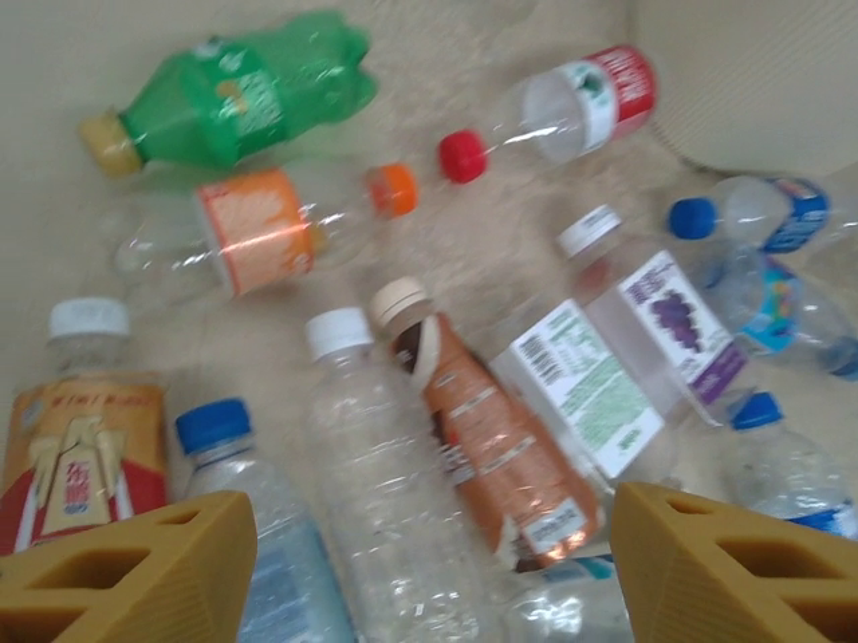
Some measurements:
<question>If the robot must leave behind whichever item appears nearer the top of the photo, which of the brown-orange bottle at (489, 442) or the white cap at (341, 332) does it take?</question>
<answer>the brown-orange bottle</answer>
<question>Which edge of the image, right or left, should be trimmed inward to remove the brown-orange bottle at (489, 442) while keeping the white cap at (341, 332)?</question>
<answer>right</answer>
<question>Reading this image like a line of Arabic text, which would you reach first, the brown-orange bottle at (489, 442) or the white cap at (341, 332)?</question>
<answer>the brown-orange bottle</answer>
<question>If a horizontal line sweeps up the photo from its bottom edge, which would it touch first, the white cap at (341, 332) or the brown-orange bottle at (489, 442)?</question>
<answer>the brown-orange bottle</answer>
